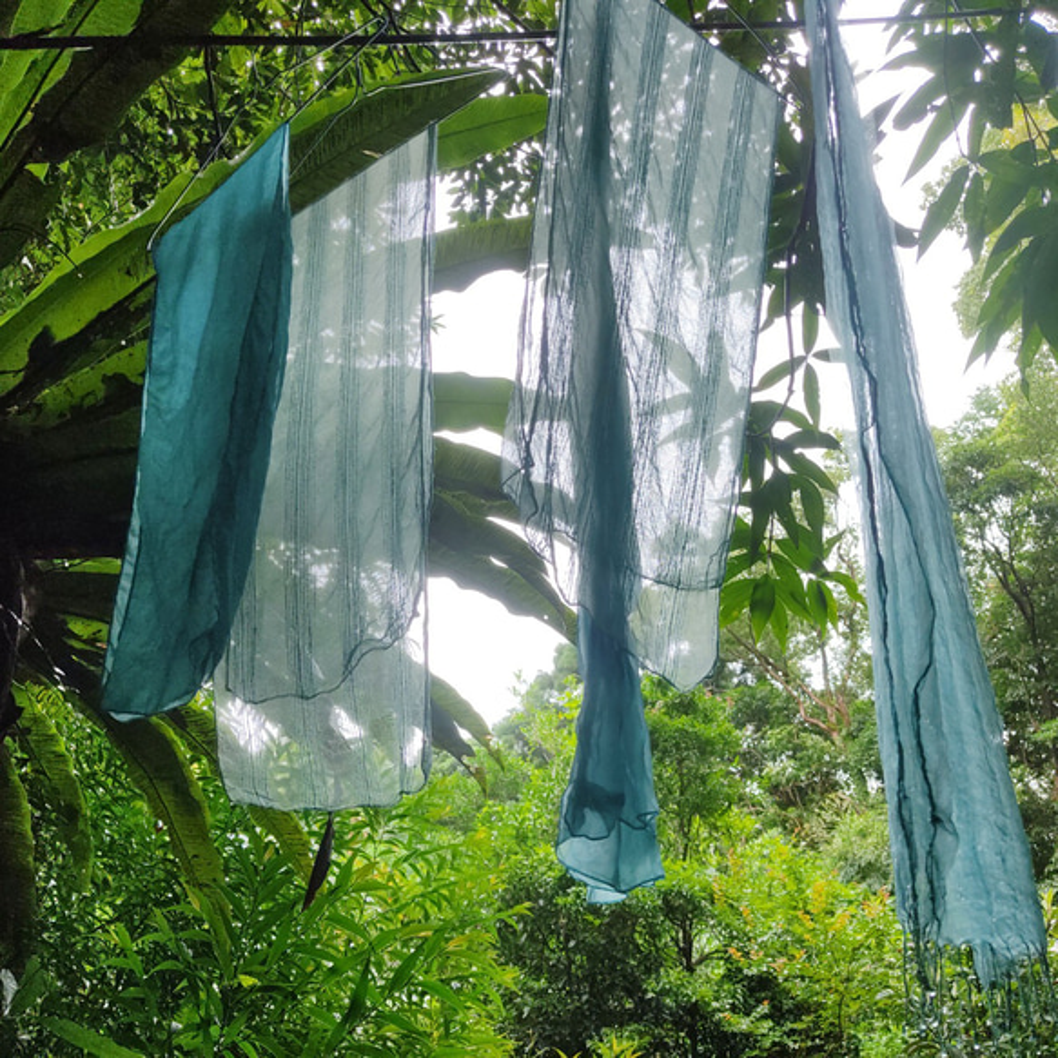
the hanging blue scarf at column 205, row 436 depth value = 1.54 m.
